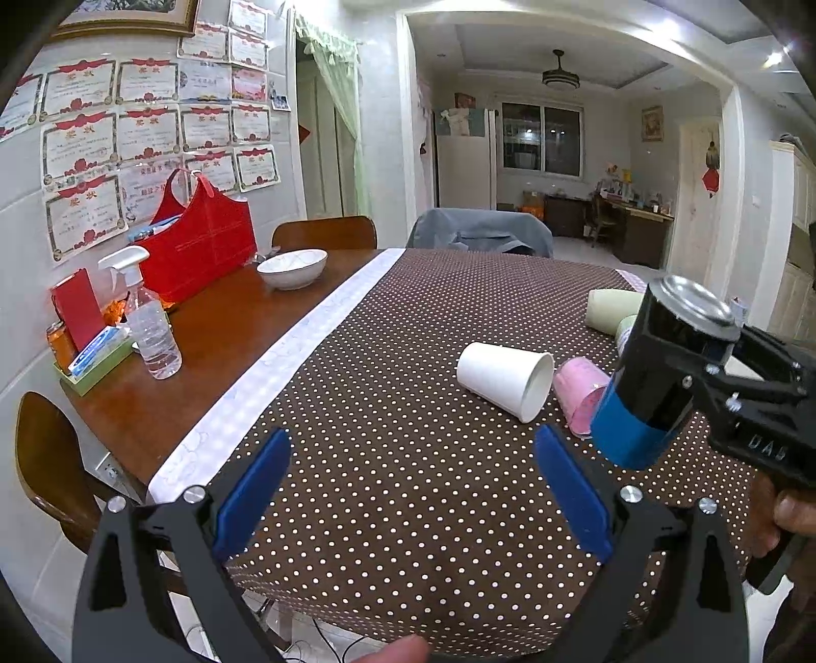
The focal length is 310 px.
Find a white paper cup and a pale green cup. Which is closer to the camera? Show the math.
White paper cup: at (505, 372), depth ~ 29.0 cm
Pale green cup: at (610, 308), depth ~ 40.5 cm
Comparison: 29.0 < 40.5
Closer to the camera: white paper cup
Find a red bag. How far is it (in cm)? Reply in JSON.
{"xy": [196, 245], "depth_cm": 69.6}
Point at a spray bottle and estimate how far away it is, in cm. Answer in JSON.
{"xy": [151, 327], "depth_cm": 36.5}
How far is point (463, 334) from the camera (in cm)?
46.0
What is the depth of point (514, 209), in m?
4.392
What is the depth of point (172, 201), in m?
0.733
